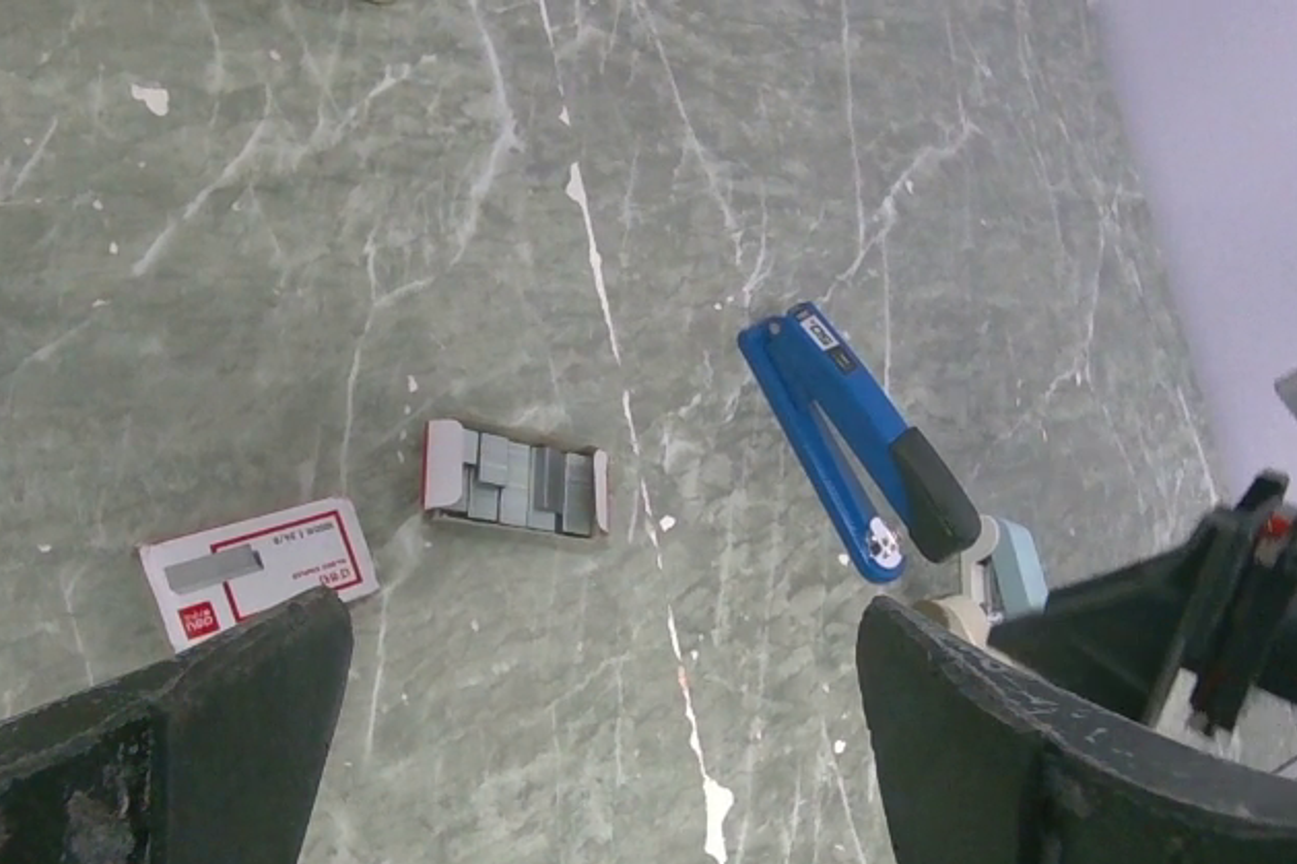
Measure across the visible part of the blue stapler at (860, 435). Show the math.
True span ≈ 13.6 cm
Edges: (794, 308), (922, 551)
Apparent span = √((922 − 794)² + (551 − 308)²) = 275 px
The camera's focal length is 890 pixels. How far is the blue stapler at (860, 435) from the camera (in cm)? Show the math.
Distance from the camera = focal length × true span ÷ apparent span = 890 × 13.6 ÷ 275 = 44.0 cm
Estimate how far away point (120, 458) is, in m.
0.289
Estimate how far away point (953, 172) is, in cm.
61.1
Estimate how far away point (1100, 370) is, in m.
0.663
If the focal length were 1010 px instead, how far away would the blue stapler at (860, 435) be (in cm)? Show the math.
Distance from the camera = focal length × true span ÷ apparent span = 1010 × 13.6 ÷ 275 = 49.9 cm
